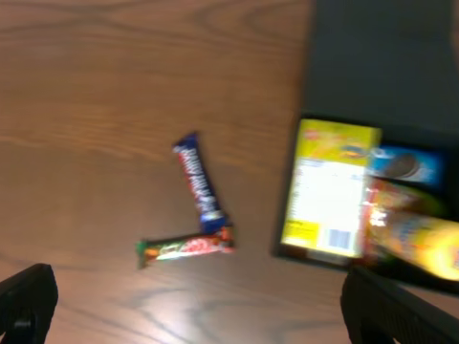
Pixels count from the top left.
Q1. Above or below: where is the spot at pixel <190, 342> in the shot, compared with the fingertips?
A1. below

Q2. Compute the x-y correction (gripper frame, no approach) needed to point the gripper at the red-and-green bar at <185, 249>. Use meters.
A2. 0.015 meters to the left and 0.217 meters down

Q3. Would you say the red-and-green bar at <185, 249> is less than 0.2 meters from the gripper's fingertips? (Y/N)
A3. N

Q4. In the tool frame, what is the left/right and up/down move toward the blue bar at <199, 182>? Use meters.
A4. 0.004 meters to the right and 0.139 meters down

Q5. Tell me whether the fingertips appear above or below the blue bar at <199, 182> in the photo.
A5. below

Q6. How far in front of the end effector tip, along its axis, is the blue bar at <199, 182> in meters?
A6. about 0.327 meters

